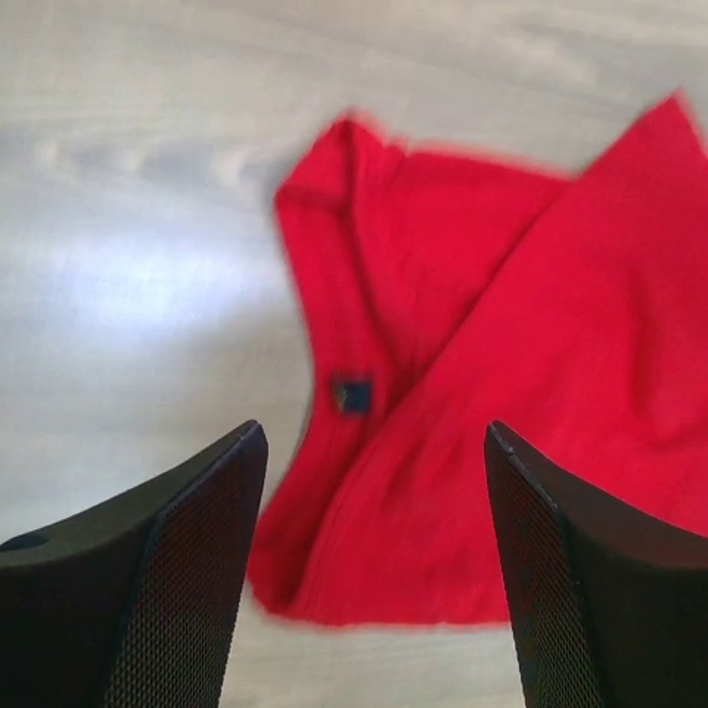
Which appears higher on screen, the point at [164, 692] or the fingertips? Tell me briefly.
In the image, the fingertips appear higher than the point at [164, 692].
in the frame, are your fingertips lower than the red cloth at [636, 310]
Yes.
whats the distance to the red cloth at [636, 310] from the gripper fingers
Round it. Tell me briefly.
Right now, the red cloth at [636, 310] is 17 cm from the gripper tips.
